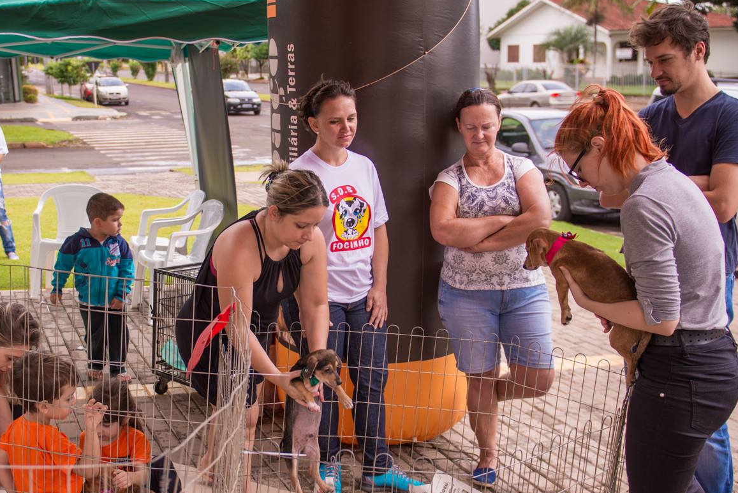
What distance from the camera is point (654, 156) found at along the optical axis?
9.01ft

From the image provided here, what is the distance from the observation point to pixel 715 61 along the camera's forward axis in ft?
154

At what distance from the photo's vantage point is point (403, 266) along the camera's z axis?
444cm

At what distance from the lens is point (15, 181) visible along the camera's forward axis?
15.6 meters

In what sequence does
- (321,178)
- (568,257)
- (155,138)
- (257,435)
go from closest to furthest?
(568,257) < (321,178) < (257,435) < (155,138)

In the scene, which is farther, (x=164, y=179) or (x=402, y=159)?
(x=164, y=179)

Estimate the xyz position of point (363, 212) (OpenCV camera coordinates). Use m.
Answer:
(-0.03, -0.15, 4.06)

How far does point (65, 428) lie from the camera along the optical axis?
14.3ft

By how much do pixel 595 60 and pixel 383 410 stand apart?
50948 mm

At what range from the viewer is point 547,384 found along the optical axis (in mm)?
3950

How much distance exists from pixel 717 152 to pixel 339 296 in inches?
64.1

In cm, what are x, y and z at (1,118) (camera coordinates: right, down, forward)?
(-1264, -442, 2943)

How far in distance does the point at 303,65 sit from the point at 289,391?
1.86m

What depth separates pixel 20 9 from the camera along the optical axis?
522cm

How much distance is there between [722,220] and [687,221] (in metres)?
0.80

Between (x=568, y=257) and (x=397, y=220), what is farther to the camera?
(x=397, y=220)

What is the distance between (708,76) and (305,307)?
5.91 ft

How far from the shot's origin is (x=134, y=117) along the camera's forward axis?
31497 millimetres

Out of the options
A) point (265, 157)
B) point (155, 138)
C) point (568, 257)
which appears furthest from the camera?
point (155, 138)

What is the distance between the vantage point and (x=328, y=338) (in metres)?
3.91

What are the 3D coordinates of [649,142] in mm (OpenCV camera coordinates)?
(824, -306, 2733)

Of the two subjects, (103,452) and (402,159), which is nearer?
(103,452)

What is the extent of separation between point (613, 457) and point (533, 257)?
0.71m
